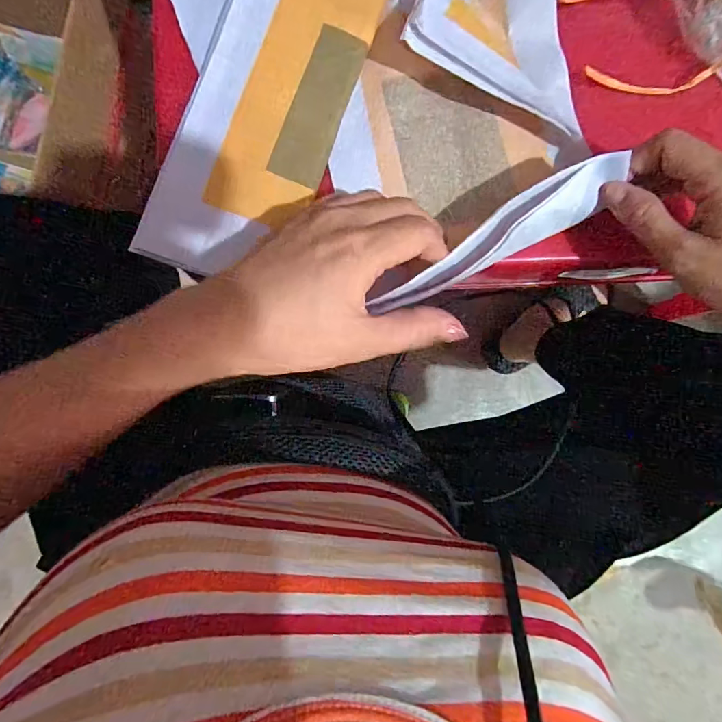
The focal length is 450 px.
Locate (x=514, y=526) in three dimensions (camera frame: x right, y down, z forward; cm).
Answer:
(13.6, 14.5, 40.4)

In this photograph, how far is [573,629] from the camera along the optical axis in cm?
20.5

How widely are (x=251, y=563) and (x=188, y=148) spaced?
0.770ft

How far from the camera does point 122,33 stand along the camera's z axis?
59.6 centimetres

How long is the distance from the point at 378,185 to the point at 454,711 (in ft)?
0.888

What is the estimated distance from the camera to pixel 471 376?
77.6 centimetres

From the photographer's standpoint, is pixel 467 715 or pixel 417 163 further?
pixel 417 163

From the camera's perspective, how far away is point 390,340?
0.225 m

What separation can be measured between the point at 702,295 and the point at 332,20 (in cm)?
27.9

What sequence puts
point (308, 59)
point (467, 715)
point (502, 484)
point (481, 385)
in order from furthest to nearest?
1. point (481, 385)
2. point (502, 484)
3. point (308, 59)
4. point (467, 715)

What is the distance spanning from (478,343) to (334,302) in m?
0.597

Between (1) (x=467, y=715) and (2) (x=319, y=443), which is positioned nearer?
(1) (x=467, y=715)

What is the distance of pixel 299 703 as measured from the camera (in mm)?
154

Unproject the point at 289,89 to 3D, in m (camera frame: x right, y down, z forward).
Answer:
(-0.045, -0.173, 0.278)

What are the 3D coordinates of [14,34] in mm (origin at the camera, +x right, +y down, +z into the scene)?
(-575, -544, 731)

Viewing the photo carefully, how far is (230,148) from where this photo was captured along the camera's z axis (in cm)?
27.2

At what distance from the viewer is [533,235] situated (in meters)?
0.265

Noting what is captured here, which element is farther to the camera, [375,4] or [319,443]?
[319,443]

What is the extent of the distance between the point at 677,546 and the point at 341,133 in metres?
0.581

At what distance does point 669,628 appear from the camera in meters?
0.782

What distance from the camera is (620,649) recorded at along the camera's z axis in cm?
78.6

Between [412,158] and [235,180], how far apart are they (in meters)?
0.115

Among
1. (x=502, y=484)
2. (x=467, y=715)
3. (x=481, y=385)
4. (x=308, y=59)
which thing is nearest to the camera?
(x=467, y=715)
